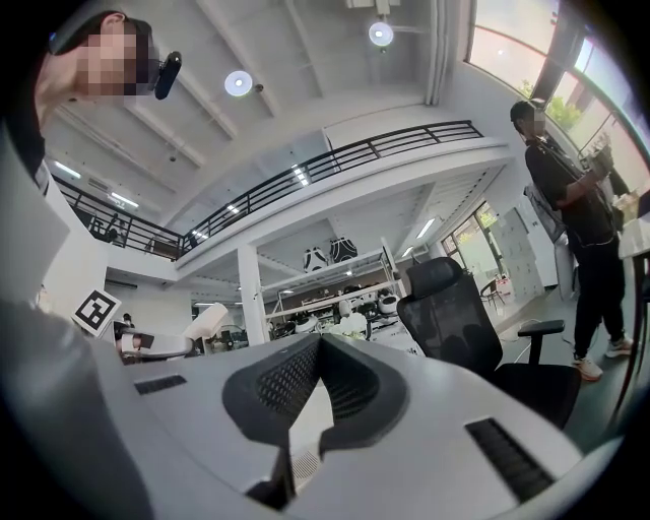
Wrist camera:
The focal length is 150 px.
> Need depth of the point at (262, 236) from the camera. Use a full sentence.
Along the camera's viewing axis, the point at (262, 236) is 2.29 m out.
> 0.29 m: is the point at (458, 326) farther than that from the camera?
Yes
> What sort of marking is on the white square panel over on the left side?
It has a bold black-and-white geometric design that looks like a square fiducial marker.
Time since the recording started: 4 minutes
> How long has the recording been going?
4 minutes
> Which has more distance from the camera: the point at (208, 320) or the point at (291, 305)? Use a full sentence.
Between the point at (291, 305) and the point at (208, 320), the more distant from the lens is the point at (291, 305).
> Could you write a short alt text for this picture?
A fisheye view of a bright, high-ceilinged workshop with a railed upper level, shelves of equipment and two people.
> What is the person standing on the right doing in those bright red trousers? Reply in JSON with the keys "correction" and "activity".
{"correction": "The trousers are black, not bright red.", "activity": "standing and holding something in their hands"}
